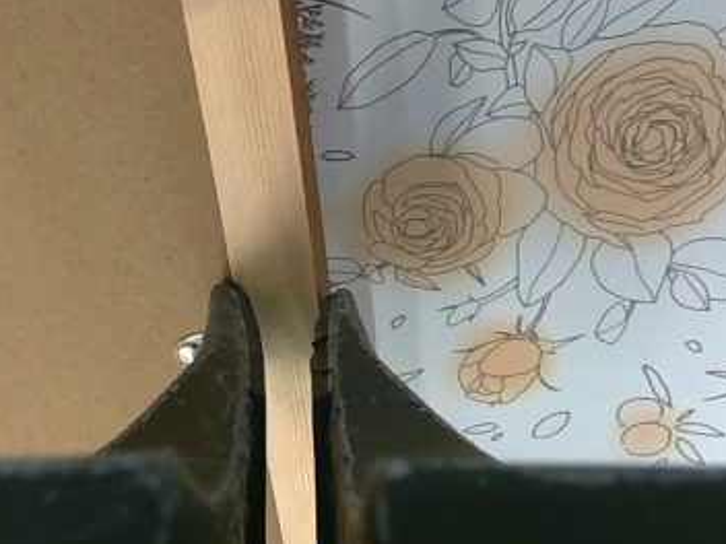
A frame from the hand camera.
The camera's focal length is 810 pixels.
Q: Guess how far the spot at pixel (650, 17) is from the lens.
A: 13.5 centimetres
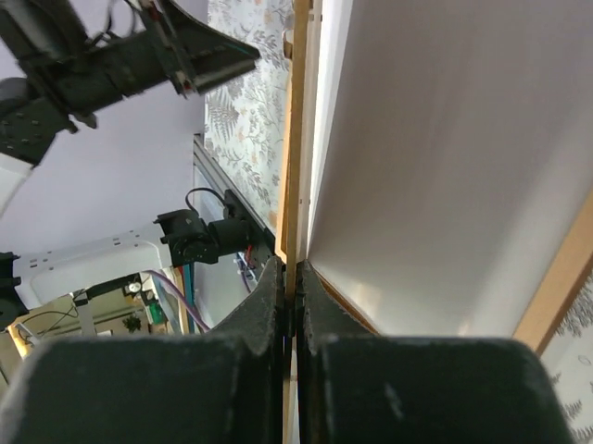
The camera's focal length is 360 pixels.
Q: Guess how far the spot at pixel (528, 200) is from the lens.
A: 23.8 centimetres
